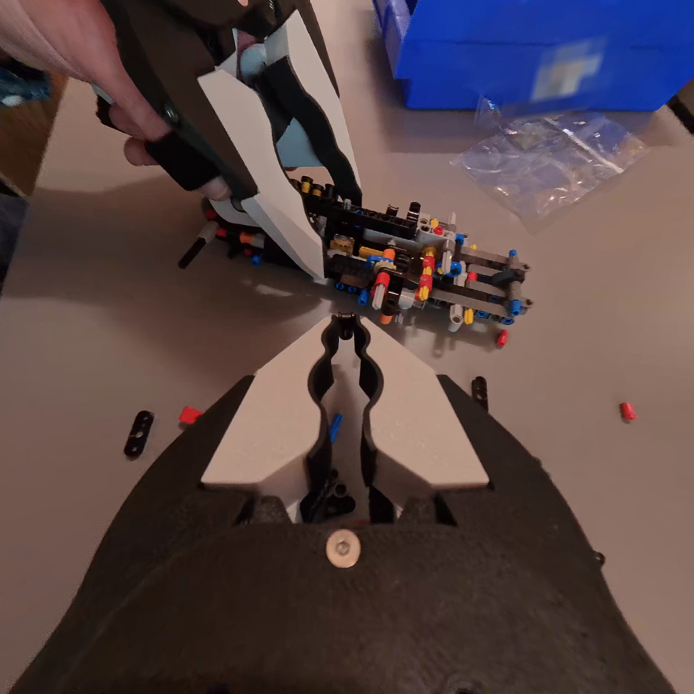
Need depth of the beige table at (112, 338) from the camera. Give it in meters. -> 0.176 meters
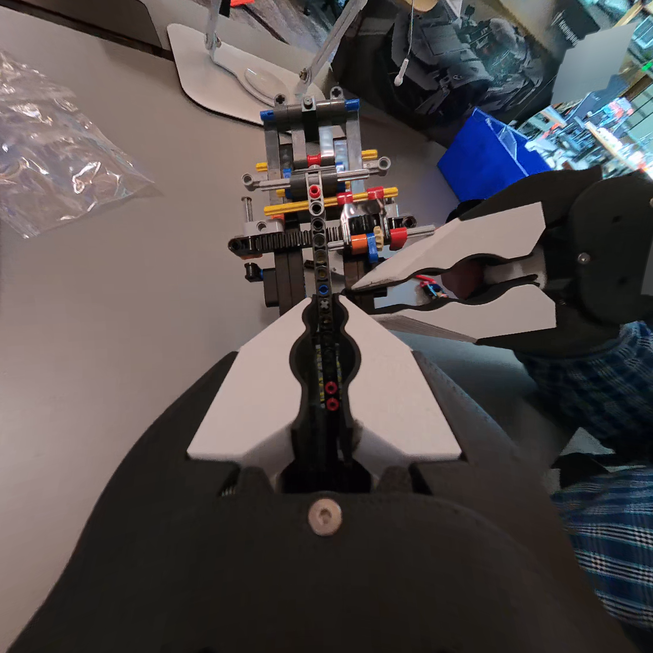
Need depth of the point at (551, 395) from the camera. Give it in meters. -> 0.333 meters
